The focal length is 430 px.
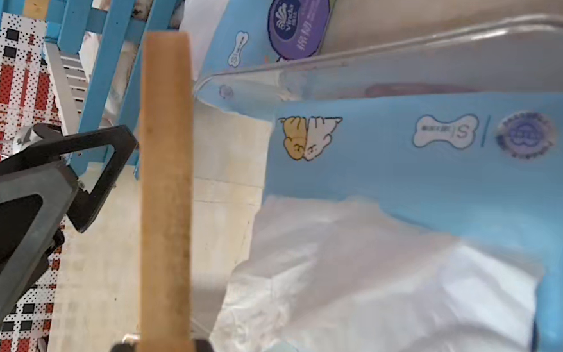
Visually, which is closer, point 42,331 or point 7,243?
point 7,243

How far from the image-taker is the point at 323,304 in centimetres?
16.7

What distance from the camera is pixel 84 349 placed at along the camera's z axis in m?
0.593

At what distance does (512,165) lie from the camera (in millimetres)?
169

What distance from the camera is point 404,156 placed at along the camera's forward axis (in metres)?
0.193

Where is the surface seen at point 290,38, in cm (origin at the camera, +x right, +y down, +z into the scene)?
(0.4, -8.6, 29.4)

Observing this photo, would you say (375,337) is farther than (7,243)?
No

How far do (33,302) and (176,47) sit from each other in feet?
2.811

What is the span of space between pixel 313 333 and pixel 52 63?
54.2cm

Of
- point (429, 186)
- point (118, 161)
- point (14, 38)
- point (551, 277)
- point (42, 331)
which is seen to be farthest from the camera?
point (42, 331)

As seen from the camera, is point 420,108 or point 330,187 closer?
point 420,108

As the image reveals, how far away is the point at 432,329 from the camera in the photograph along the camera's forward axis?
6.61 inches

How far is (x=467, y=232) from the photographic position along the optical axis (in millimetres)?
174

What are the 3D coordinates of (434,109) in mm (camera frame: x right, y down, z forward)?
(55, -25, 188)

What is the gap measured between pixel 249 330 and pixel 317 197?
6.6 cm

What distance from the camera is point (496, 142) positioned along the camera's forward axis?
17.2 centimetres

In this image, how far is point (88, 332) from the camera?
58.3cm

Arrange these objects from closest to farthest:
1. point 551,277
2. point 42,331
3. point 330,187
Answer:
point 551,277, point 330,187, point 42,331

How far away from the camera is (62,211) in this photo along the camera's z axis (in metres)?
0.184

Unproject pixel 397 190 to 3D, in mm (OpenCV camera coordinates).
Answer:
(42, 4, 193)

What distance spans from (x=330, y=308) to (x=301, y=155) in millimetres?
86

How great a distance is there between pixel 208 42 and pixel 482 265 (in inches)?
8.73
